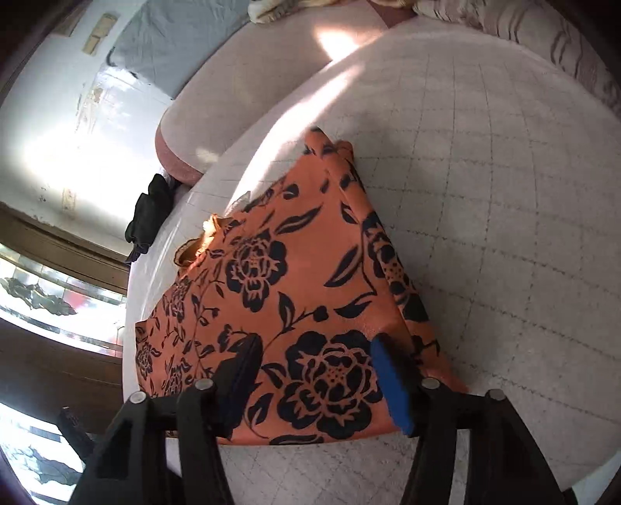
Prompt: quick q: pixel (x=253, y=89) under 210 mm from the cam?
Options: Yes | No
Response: No

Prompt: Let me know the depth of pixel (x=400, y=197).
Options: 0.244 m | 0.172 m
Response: 0.172 m

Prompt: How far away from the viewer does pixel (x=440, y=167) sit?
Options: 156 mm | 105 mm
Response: 156 mm

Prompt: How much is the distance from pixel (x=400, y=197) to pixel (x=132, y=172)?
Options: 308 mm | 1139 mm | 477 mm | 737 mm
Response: 1139 mm

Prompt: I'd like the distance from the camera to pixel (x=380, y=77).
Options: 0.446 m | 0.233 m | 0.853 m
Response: 0.233 m

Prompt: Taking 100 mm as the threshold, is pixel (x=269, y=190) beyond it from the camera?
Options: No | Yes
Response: Yes

